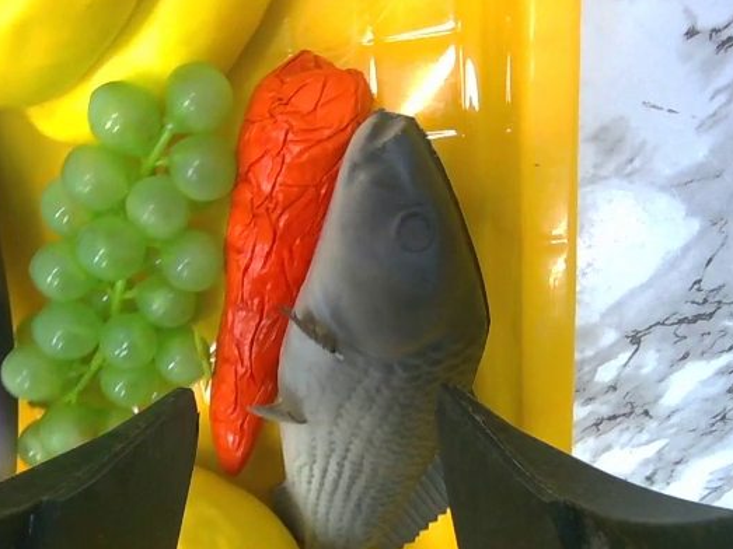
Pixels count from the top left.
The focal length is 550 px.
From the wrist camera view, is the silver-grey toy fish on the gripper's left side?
No
